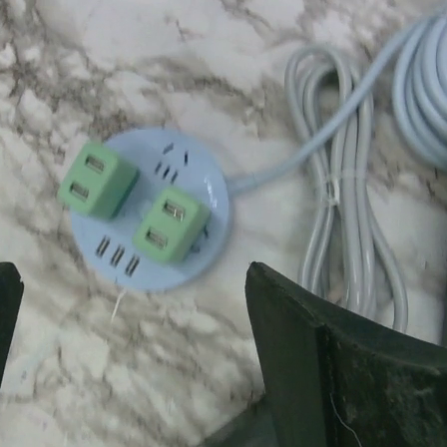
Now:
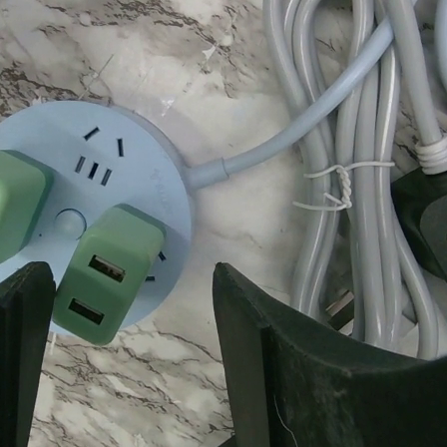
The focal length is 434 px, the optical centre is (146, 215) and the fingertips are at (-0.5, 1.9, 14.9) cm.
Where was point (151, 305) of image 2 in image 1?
[191, 277]
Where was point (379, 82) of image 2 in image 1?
[358, 122]
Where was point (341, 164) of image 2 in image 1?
[334, 176]
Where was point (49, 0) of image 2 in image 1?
[148, 75]
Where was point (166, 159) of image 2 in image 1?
[216, 169]
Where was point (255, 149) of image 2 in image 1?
[276, 168]
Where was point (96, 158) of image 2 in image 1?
[169, 165]
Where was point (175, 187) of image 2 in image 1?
[220, 188]
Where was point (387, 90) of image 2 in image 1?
[363, 126]
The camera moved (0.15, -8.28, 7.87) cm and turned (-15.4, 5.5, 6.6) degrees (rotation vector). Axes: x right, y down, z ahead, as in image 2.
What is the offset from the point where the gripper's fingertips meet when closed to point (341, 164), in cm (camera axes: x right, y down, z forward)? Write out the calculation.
In image 1: (334, 176)
Lens distortion: small
Without the rotation = (334, 176) rotated by (15.4, -5.5, -6.6) degrees = (285, 36)
Shift in y = 36 - 164 = -128 px
Pixels from centre = 36 - 215 = -179 px
Depth = (focal length * move down - pixels from centre * move ahead) / shift = (434 * (-8.28) - (-179) * 7.87) / (-128) = (-3593.52 - (-1408.73)) / (-128) = -2184.79 / (-128) = 17.1 cm
Right of the camera = (x - centre x) * depth / focal length = (341 - 146) * 17.1 / 434 = 7.7 cm
Down from the camera = (y - centre y) * depth / focal length = (164 - 215) * 17.1 / 434 = -2.0 cm
From the fingertips = (right, down, depth) - fingertips = (7.7, -2.0, 17.1) - (-0.5, 1.9, 14.9) = (8.2, -3.9, 2.2) cm
If I closed now, would that point be between the fingertips? no
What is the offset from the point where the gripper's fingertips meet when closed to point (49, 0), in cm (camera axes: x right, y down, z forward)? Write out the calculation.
In image 1: (148, 75)
Lens distortion: small
Without the rotation = (148, 75) rotated by (15.4, -5.5, -6.6) degrees = (78, -68)
Shift in y = -68 - 0 = -68 px
Pixels from centre = -68 - 215 = -283 px
Depth = (focal length * move down - pixels from centre * move ahead) / shift = (434 * (-8.28) - (-283) * 7.87) / (-68) = (-3593.52 - (-2227.21)) / (-68) = -1366.31 / (-68) = 20.1 cm
Right of the camera = (x - centre x) * depth / focal length = (49 - 146) * 20.1 / 434 = -4.5 cm
Down from the camera = (y - centre y) * depth / focal length = (0 - 215) * 20.1 / 434 = -10.0 cm
From the fingertips = (right, down, depth) - fingertips = (-4.5, -10.0, 20.1) - (-0.5, 1.9, 14.9) = (-4.0, -11.9, 5.2) cm
If I closed now, would that point be between the fingertips? no
